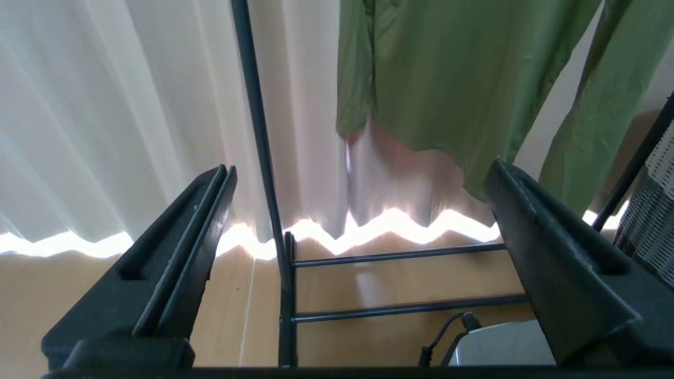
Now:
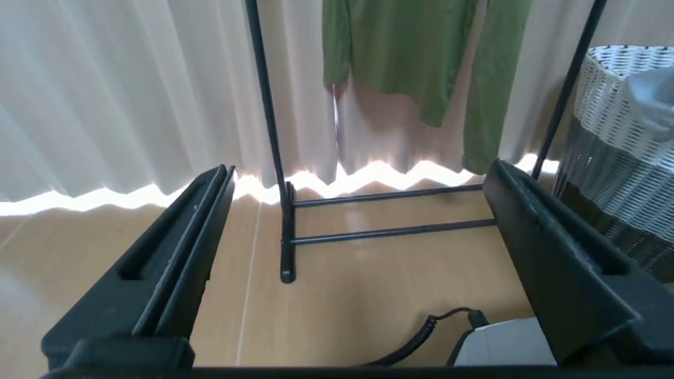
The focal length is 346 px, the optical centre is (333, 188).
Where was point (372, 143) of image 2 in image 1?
[389, 190]
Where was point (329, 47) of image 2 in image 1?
[344, 87]
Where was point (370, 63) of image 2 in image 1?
[398, 111]
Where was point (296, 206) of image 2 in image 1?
[297, 267]
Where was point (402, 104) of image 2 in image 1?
[429, 150]
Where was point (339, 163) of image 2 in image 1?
[349, 213]
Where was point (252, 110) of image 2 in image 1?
[245, 154]
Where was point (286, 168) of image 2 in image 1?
[285, 218]
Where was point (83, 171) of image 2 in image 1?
[40, 217]
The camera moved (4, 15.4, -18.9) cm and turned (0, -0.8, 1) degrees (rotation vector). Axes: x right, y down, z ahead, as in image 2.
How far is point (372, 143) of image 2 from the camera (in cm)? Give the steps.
In image 1: (389, 190)
Lens distortion: small
Corrected for the turn = (389, 190) rotated by (0, 0.8, -1) degrees = (394, 189)
Disparity in y = 189 − 143 = 46 px
Pixels from centre = 189 − 188 = 1 px
Depth = (focal length × move down − pixels from centre × move ahead) ÷ disparity = (346 × 15.4 − 1 × (-18.9)) ÷ 46 = (5328.4 − (-18.9)) ÷ 46 = 5347.3 ÷ 46 = 116.2 cm
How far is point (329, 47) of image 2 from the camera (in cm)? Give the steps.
In image 1: (344, 87)
Lens distortion: small
Corrected for the turn = (344, 87) rotated by (0, 0.8, -1) degrees = (347, 87)
Disparity in y = 87 − 47 = 40 px
Pixels from centre = 87 − 188 = -101 px
Depth = (focal length × move down − pixels from centre × move ahead) ÷ disparity = (346 × 15.4 − (-101) × (-18.9)) ÷ 40 = (5328.4 − 1908.9) ÷ 40 = 3419.5 ÷ 40 = 85.5 cm
